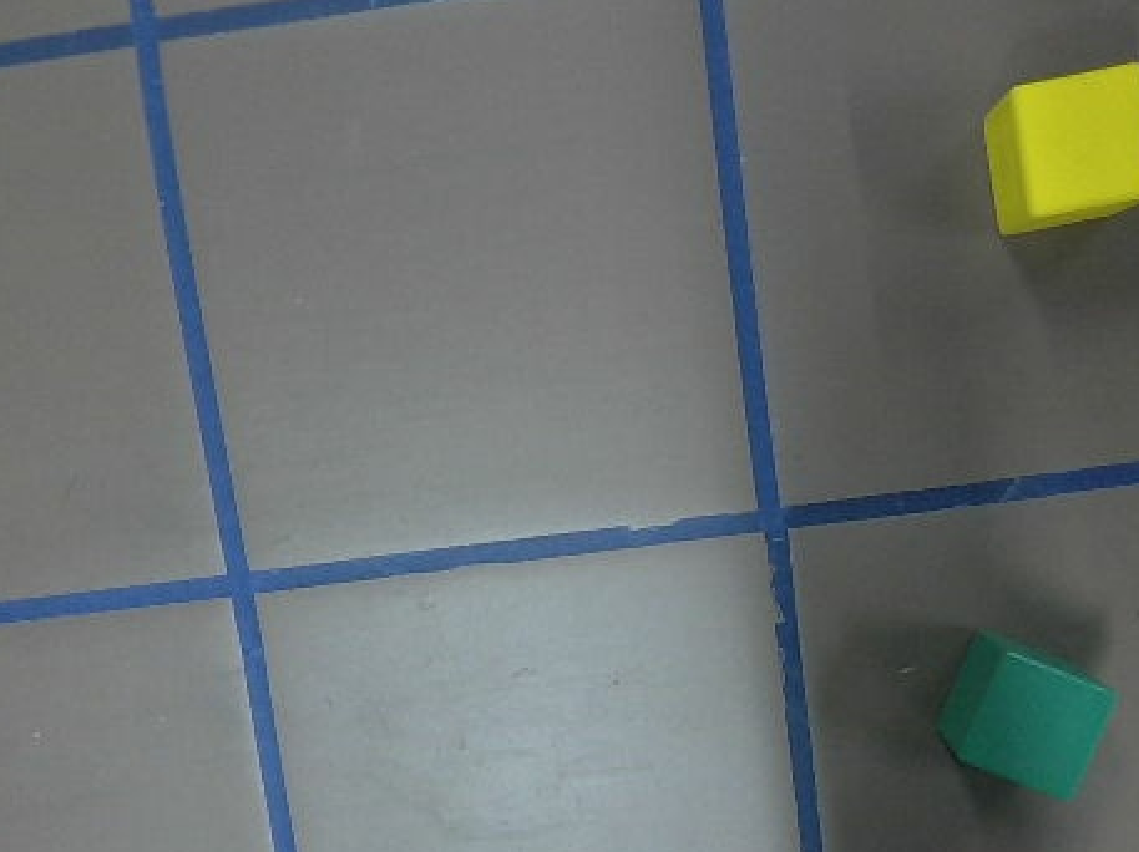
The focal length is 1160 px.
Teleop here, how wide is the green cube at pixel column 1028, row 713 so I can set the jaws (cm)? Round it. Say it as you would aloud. Six centimetres
